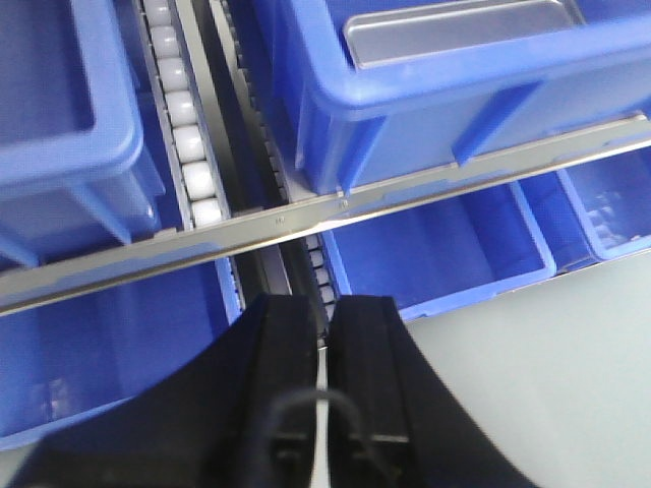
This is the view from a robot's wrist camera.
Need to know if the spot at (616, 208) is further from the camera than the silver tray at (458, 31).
Yes.

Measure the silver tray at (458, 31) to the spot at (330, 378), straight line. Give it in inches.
19 in.

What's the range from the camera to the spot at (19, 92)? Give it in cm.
42 cm.

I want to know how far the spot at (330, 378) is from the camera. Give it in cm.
10 cm.

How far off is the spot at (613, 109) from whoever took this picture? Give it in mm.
421 mm.

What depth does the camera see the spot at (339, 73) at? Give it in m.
0.25 m.

